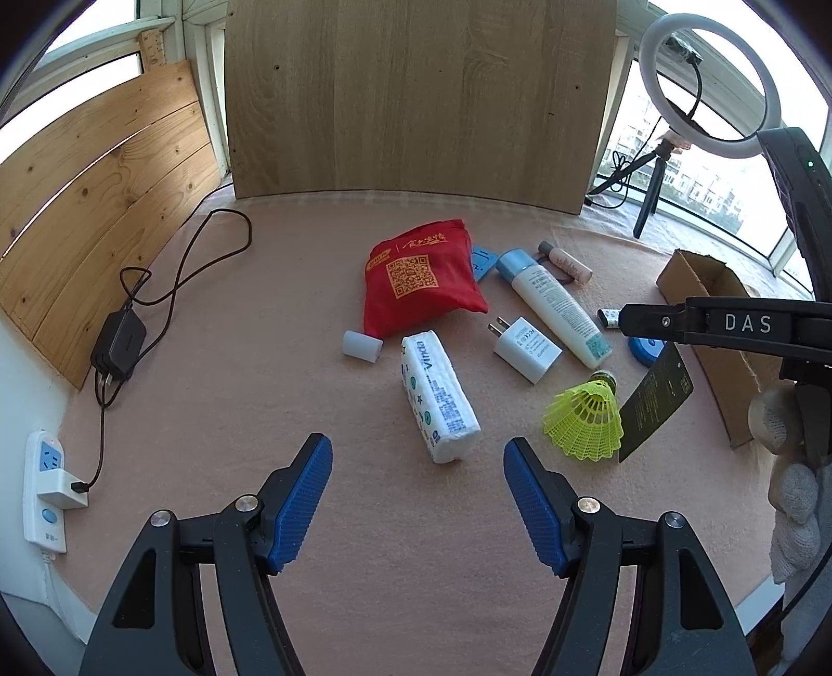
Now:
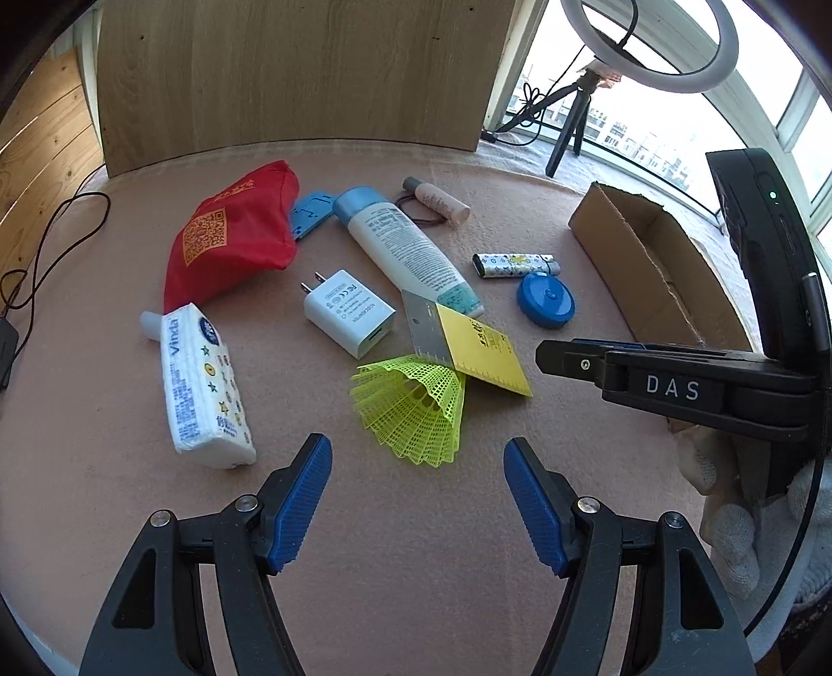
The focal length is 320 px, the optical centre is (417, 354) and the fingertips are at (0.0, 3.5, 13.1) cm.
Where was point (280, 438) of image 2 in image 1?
[483, 440]
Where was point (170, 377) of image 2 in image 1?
[428, 385]
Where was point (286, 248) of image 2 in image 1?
[477, 295]
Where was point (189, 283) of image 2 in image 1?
[395, 312]
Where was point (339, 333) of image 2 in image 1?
[525, 364]
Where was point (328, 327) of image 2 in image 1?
[515, 359]
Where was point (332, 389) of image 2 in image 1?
[520, 405]
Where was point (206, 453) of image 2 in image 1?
[461, 444]
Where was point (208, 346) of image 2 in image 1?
[452, 365]
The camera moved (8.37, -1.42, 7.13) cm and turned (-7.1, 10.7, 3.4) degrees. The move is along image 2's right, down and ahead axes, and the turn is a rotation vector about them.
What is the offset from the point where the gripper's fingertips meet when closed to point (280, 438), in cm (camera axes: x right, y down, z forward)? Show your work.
In image 1: (483, 440)
Lens distortion: too large to triangulate
Depth by eye ≈ 16.1 cm
Right of the camera ≈ -7.6 cm
Down from the camera ≈ 4.6 cm
Offset = (right, down, depth) - fingertips = (-7.6, 4.6, 16.1) - (0.0, 3.5, 13.1) = (-7.6, 1.1, 3.0) cm
Is that point where the fingertips would close? no
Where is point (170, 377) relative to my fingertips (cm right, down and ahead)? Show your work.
In image 1: (428, 385)
Lens distortion: too large to triangulate
Depth by eye ≈ 11.2 cm
Right of the camera ≈ -11.1 cm
Down from the camera ≈ 1.0 cm
Offset = (right, down, depth) - fingertips = (-11.1, 1.0, 11.2) - (0.0, 3.5, 13.1) = (-11.1, -2.5, -1.9) cm
Is that point where the fingertips would close? no
